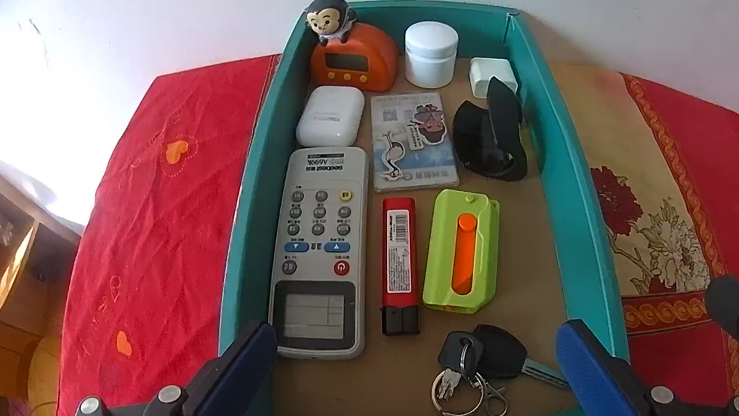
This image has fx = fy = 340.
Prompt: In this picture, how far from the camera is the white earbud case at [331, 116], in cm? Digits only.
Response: 24

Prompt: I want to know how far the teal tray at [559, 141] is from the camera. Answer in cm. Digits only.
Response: 20

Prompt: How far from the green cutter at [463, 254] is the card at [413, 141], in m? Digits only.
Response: 0.10

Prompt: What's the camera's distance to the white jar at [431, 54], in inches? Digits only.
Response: 10

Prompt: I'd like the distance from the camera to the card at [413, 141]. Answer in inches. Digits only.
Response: 10

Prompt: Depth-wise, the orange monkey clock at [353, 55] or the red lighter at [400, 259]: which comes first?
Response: red lighter

